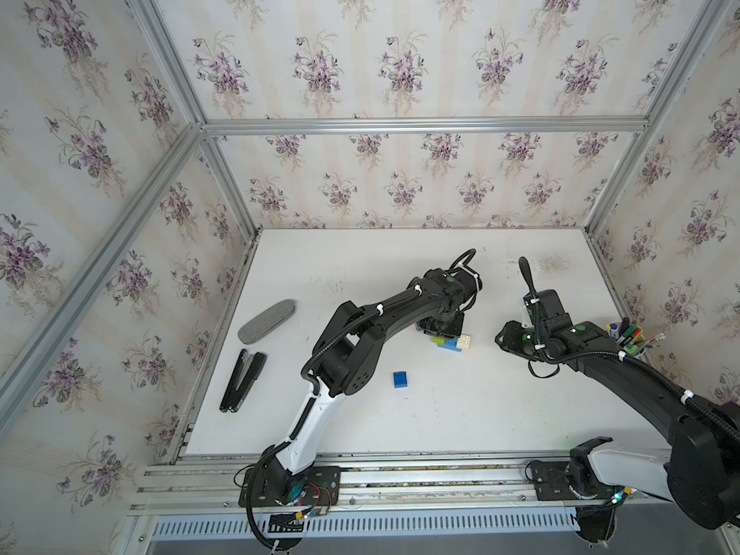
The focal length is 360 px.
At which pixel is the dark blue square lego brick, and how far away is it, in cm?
(400, 377), 87.7 cm
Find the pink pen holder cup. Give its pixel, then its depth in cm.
(631, 340), 84.8 cm
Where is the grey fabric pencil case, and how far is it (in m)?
(261, 324), 0.946 m
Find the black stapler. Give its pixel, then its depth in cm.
(249, 367), 88.0 cm
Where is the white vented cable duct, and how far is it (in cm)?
(219, 528), 69.7 cm
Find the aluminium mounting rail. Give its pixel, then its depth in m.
(368, 475), 0.765 m
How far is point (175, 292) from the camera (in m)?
0.880
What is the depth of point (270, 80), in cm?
88.8
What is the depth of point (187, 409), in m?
0.883
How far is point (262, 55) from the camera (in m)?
0.844
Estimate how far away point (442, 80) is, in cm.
91.2
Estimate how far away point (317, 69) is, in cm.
88.2
